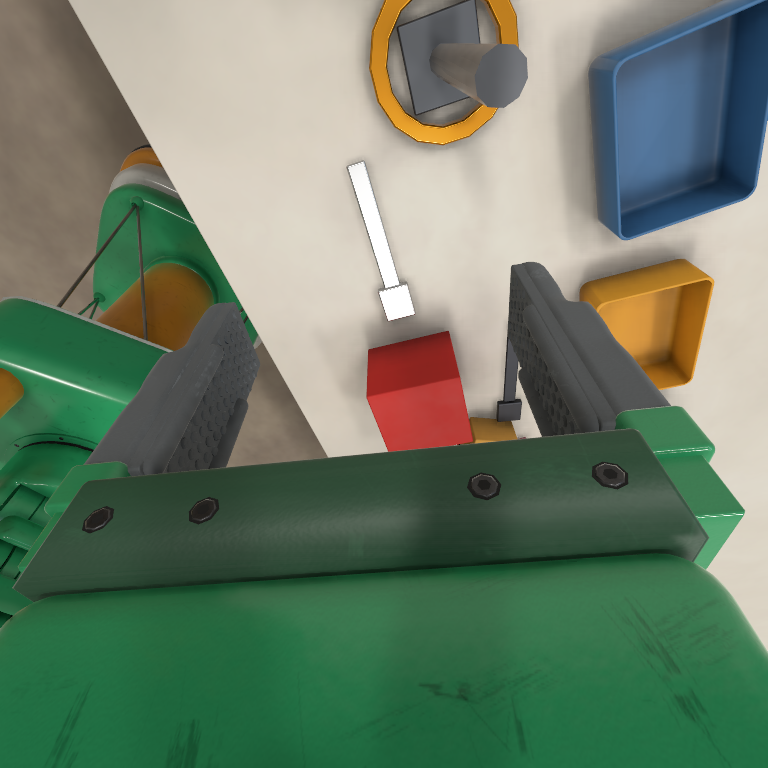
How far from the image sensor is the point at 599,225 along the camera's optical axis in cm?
41.7

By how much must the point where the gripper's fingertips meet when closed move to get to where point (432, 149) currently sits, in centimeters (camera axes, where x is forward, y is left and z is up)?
(22.2, -4.7, 18.6)

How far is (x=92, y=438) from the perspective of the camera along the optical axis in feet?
1.891

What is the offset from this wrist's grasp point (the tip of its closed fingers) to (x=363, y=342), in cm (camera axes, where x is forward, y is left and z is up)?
(35.2, 2.2, 2.6)

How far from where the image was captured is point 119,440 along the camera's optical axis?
96 mm

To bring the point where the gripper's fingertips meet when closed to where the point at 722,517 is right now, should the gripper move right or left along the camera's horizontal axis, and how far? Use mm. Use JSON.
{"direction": "right", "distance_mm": 55}

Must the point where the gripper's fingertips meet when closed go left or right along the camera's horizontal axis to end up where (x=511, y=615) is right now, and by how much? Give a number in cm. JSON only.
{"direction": "right", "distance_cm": 1.7}

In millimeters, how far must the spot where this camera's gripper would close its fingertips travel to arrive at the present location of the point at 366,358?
367

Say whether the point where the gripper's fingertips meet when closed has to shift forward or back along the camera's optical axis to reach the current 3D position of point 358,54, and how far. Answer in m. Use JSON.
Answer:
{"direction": "forward", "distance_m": 0.179}

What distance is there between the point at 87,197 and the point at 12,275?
16.49 inches

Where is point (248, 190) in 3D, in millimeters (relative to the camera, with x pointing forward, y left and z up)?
(394, 128, 182)

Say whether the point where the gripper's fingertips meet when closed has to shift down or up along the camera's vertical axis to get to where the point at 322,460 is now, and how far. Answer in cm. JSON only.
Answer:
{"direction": "down", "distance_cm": 3.7}

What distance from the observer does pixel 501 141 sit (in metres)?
0.370

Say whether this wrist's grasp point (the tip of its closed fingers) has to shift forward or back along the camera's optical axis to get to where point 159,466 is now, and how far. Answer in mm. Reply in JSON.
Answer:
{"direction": "back", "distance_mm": 60}

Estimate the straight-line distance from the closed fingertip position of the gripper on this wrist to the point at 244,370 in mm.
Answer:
50

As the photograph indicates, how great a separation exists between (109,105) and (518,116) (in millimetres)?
1172

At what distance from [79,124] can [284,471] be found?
1.449 m

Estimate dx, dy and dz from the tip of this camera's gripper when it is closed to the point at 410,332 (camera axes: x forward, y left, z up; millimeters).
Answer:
(343, -35, 37)

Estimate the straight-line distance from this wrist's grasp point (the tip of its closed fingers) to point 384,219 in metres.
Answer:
0.295

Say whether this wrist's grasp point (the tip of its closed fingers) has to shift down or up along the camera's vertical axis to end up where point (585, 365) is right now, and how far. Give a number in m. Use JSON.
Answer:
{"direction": "down", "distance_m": 0.020}
